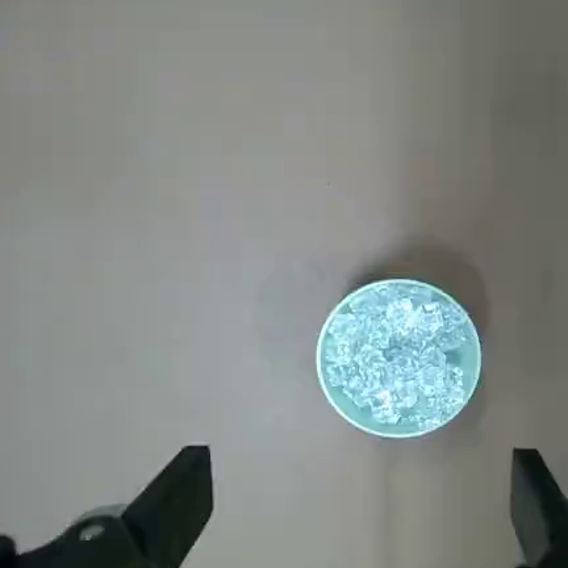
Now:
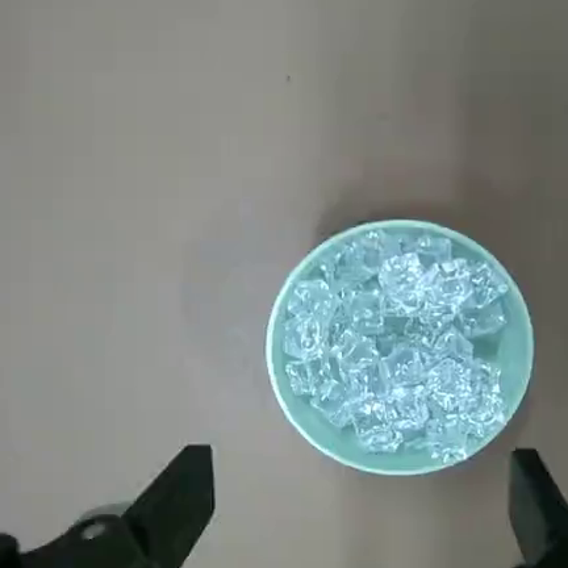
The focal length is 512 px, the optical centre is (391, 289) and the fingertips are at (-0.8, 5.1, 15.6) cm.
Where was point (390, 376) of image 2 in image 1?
[392, 374]
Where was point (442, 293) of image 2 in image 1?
[425, 323]
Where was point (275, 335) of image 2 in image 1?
[321, 348]
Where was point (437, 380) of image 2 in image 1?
[422, 377]
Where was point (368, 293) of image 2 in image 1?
[379, 322]
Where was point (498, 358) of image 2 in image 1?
[461, 363]
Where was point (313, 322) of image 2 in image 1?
[345, 340]
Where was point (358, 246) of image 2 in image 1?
[374, 294]
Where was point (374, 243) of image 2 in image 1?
[383, 292]
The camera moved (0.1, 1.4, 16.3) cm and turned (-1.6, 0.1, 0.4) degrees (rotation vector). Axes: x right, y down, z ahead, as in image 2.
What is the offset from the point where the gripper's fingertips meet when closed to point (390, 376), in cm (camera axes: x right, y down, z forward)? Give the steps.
Match in image 1: (392, 374)
Lens distortion: small, but the point shifts too little to triangulate reliably
Depth ≈ 27.5 cm
Right of the camera = (x - centre x) * depth / focal length = (390 - 391) * 27.5 / 512 = -0.1 cm
Down from the camera = (y - centre y) * depth / focal length = (376 - 289) * 27.5 / 512 = 4.7 cm
From the fingertips = (right, down, depth) - fingertips = (-0.1, 4.7, 27.5) - (-0.8, 5.1, 15.6) = (0.7, -0.4, 11.9) cm
Between the fingers? no
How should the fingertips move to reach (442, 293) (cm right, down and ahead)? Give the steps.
Match in image 1: (425, 323)
Lens distortion: small
Corrected for the turn = (425, 323) rotated by (1.6, -0.1, -0.4) degrees = (424, 308)
Disparity in x = 424 - 442 = -18 px
Pixels from centre = 424 - 391 = 33 px
Depth = (focal length * move right - pixels from centre * move ahead) / disparity = (512 * 0.1 - 33 * 16.3) / (-18) = (51.2 - 537.9) / (-18) = -486.7 / (-18) = 27.0 cm
Right of the camera = (x - centre x) * depth / focal length = (442 - 391) * 27.0 / 512 = 2.7 cm
Down from the camera = (y - centre y) * depth / focal length = (293 - 289) * 27.0 / 512 = 0.2 cm
From the fingertips = (right, down, depth) - fingertips = (2.7, 0.2, 27.0) - (-0.8, 5.1, 15.6) = (3.5, -4.9, 11.4) cm
Between the fingers? no
